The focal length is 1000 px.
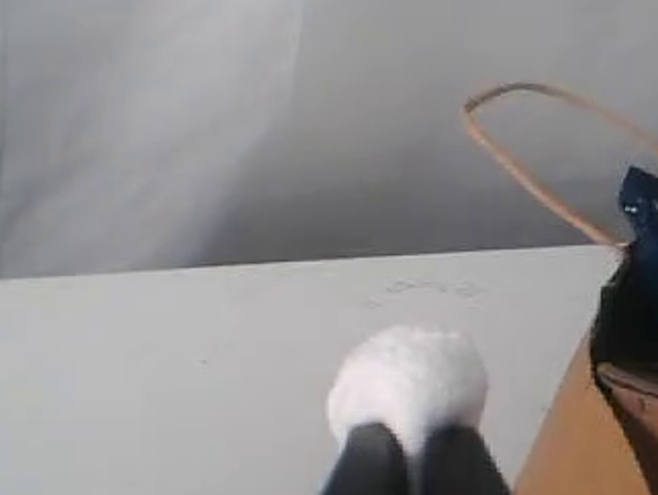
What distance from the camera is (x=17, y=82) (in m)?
0.60

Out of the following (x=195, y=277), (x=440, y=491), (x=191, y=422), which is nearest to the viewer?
(x=440, y=491)

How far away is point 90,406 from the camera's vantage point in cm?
53.2

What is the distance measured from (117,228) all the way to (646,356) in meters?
0.46

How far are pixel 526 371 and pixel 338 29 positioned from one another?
24.2cm

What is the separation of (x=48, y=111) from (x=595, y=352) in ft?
1.47

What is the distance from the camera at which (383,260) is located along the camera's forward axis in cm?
67.3

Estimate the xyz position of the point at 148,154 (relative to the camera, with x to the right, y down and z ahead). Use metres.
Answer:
(-0.116, -0.060, 0.659)

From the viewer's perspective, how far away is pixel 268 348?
59.0 cm

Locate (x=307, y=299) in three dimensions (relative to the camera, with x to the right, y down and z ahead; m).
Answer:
(-0.013, 0.032, 0.628)

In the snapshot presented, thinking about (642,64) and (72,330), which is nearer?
(72,330)

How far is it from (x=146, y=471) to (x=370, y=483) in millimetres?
430

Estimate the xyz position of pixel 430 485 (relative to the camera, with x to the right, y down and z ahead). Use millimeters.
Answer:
(10, 24, 100)

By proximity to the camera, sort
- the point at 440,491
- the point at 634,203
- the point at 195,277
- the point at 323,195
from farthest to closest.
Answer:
the point at 323,195, the point at 195,277, the point at 634,203, the point at 440,491

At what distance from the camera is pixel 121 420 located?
0.53m

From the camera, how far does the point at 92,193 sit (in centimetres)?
67.2

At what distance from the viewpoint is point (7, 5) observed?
1.864 ft

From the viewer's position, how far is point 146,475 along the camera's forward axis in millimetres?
509

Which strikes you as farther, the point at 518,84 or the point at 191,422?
the point at 518,84

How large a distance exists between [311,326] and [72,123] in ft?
0.64

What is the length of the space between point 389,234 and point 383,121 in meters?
0.11

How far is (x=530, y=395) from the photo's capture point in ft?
2.00
